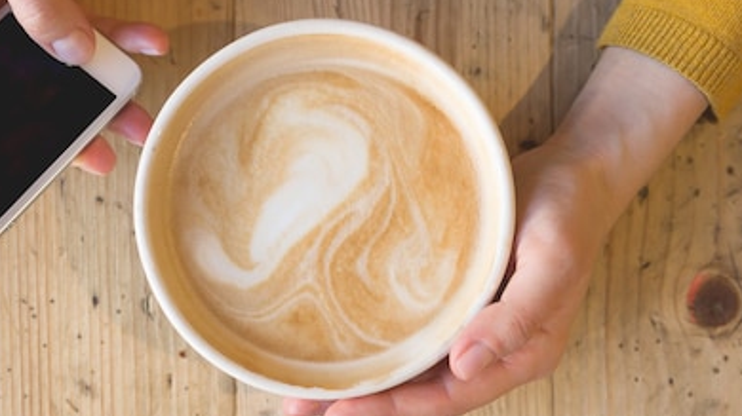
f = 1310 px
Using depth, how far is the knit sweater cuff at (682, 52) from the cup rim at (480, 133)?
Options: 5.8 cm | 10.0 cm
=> 10.0 cm
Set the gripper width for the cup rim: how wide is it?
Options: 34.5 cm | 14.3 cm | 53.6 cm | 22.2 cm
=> 14.3 cm
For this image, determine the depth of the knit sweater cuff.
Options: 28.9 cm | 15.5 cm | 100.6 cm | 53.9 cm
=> 53.9 cm
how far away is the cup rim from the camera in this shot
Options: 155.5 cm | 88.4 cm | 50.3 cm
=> 50.3 cm
